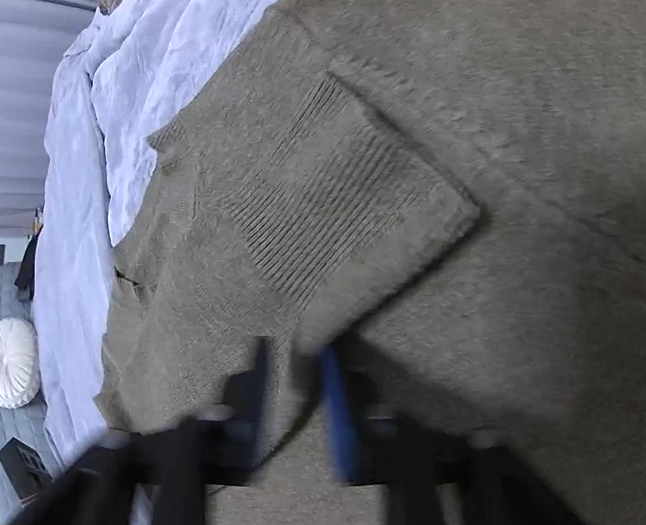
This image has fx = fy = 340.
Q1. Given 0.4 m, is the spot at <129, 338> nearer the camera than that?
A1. Yes

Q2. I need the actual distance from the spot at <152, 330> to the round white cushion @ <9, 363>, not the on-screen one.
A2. The distance from the spot at <152, 330> to the round white cushion @ <9, 363> is 1.353 m.

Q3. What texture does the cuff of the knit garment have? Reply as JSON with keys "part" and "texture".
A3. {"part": "cuff", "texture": "ribbed"}

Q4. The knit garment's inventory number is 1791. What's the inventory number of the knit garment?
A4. 1791

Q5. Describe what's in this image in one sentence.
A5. A black gripper is at a brown-grey knit garment with a folded ribbed cuff, lying next to white bedding, with a round white cushion in the background.

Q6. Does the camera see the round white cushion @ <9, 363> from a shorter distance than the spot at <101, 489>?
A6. No

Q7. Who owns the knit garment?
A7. Can't tell from the photo.

